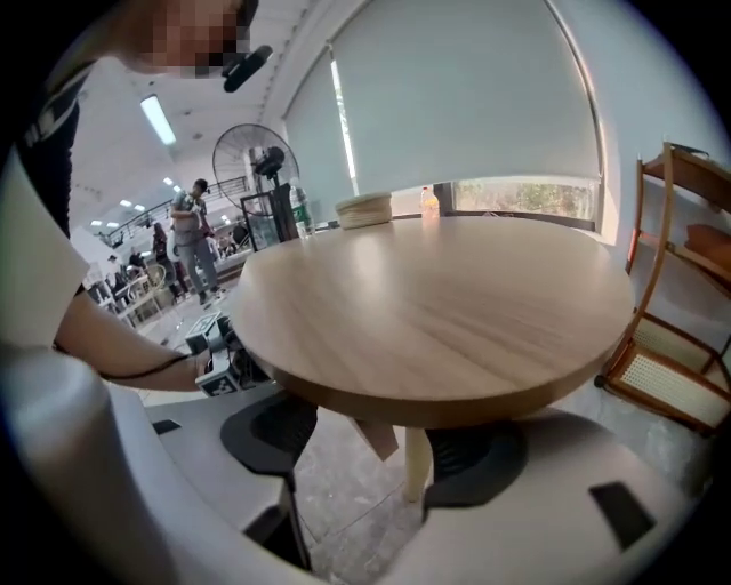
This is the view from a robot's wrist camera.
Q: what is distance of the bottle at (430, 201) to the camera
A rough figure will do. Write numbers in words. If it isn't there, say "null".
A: ninety-nine centimetres
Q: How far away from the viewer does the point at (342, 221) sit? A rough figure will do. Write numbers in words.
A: sixty-five centimetres
